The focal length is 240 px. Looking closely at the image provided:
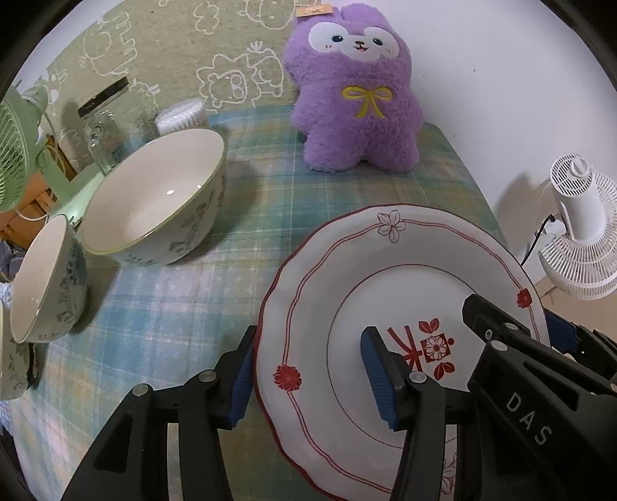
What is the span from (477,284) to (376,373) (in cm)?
9.9

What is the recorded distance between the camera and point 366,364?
108 millimetres

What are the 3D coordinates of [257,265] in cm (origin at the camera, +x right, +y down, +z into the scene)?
(-3.8, -0.2, 16.8)

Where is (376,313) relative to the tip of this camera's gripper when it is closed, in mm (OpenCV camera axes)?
(38, -9, 1)

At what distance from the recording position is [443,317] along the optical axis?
128 mm

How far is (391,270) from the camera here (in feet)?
0.469

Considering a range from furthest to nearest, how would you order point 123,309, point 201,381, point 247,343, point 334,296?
point 123,309 → point 334,296 → point 247,343 → point 201,381

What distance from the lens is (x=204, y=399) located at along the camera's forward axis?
0.203 ft

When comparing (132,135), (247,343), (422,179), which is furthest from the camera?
(132,135)

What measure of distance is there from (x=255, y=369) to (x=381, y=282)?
3.47 inches

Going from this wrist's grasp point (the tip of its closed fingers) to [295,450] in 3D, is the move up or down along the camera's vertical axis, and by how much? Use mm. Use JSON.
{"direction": "down", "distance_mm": 37}

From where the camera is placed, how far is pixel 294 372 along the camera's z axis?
97 millimetres

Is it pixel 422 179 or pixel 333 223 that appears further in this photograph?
pixel 422 179

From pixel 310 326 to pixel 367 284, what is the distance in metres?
0.045

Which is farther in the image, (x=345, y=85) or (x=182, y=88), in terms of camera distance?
(x=182, y=88)

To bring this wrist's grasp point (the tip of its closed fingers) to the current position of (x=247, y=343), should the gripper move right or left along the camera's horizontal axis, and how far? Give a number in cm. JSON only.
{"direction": "left", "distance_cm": 2.7}

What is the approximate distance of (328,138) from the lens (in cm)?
18.7

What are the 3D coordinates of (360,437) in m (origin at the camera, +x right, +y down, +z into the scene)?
(0.024, 0.083, 0.092)

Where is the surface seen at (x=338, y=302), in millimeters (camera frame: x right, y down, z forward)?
(15, 19, 132)

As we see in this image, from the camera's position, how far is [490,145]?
0.302 meters

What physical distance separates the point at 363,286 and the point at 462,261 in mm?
71

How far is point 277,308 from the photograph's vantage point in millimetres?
108

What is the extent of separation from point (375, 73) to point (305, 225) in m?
0.152

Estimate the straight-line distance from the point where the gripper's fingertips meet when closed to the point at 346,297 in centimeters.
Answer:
2.8

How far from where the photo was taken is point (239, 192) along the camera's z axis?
20.6 cm

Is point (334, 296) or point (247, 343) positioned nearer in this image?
point (247, 343)
